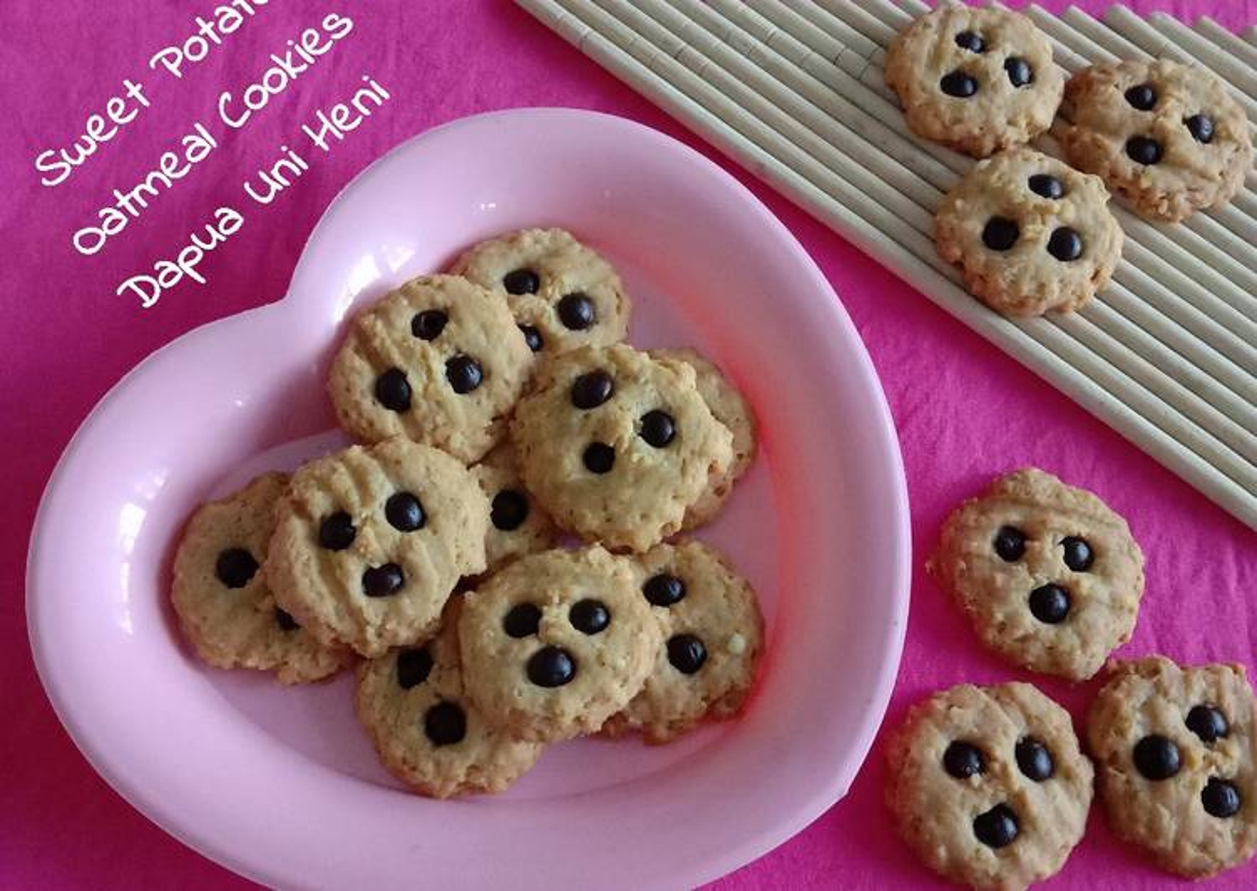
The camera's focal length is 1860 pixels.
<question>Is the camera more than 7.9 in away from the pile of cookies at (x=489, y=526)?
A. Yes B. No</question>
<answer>A</answer>
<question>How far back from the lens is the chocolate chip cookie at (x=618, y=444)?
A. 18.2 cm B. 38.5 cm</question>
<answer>B</answer>
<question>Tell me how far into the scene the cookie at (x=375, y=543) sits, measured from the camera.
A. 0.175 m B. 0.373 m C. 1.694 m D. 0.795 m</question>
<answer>B</answer>
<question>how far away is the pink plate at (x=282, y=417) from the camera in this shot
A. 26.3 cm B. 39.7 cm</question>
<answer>B</answer>
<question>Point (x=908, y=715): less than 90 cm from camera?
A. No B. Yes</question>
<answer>B</answer>
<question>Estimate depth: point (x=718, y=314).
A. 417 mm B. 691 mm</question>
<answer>A</answer>
